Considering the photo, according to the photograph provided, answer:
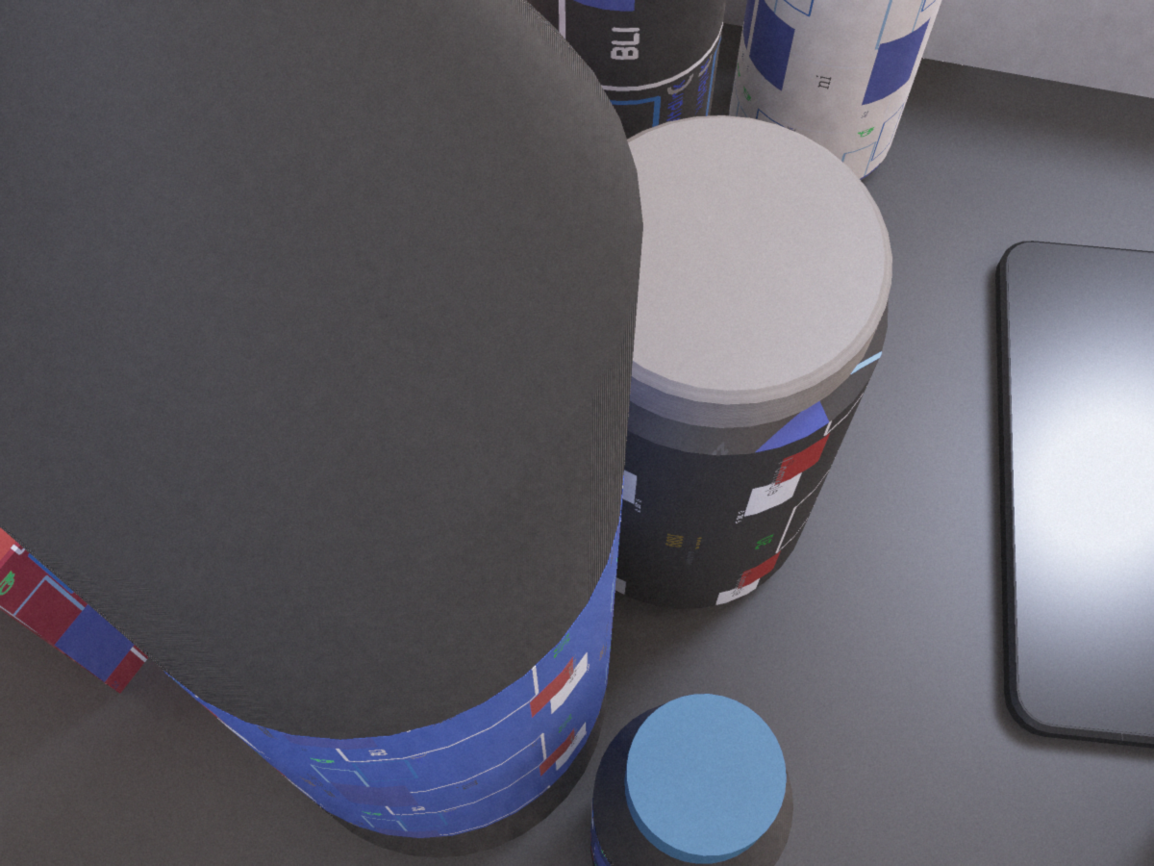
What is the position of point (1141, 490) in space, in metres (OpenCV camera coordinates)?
(0.159, 0.016, 0.384)

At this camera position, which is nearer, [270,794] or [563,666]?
[563,666]

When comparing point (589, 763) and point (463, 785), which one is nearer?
point (463, 785)

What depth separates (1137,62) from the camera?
1.430ft

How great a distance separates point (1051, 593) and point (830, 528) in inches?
2.44

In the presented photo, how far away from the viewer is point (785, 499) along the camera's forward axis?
30.9 cm

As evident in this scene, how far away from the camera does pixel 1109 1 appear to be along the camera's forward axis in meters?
0.416

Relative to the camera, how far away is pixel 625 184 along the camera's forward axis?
0.508 feet

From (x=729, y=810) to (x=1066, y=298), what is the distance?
0.225 metres

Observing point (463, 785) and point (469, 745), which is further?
point (463, 785)

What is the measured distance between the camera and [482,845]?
343 mm

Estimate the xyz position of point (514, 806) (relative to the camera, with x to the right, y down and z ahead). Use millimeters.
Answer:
(-14, 85, 310)

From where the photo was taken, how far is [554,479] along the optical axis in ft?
0.505

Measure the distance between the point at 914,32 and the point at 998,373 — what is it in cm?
10.4

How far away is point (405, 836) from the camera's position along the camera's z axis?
0.315 m

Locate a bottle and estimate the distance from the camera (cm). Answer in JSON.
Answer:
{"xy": [691, 789], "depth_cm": 25.4}

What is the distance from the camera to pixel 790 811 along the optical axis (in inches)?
11.11

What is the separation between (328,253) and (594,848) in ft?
0.739
